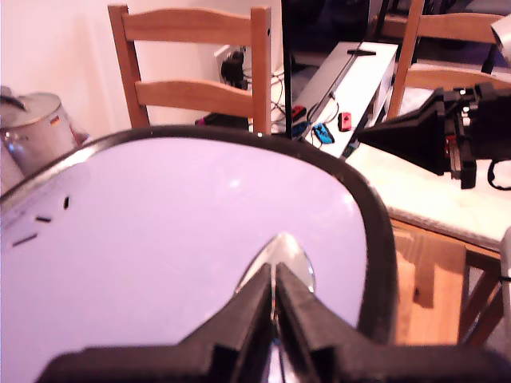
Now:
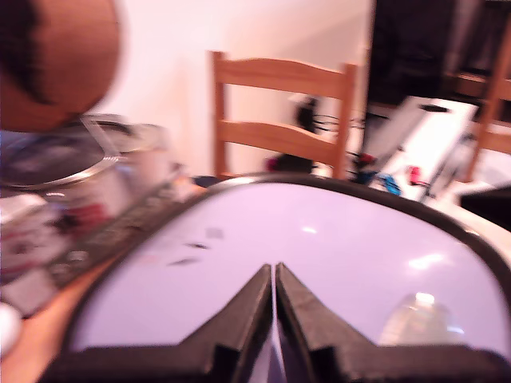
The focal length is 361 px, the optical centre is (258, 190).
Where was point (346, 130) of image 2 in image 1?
[265, 80]
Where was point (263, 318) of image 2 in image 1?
on the gripper
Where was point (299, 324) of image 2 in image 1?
on the gripper
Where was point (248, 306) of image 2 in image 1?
on the gripper
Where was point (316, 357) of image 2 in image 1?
on the gripper
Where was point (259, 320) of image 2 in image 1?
on the gripper
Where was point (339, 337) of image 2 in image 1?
on the gripper
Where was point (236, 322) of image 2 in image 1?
on the gripper
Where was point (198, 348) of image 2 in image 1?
on the gripper
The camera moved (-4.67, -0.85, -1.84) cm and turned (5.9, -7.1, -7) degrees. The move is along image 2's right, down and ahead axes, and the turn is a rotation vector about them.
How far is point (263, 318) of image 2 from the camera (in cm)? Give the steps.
In image 1: it moves with the camera, so can't triangulate
Depth by eye ~ 10.1 cm
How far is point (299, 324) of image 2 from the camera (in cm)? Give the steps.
In image 1: it moves with the camera, so can't triangulate
Depth by eye ~ 8.7 cm
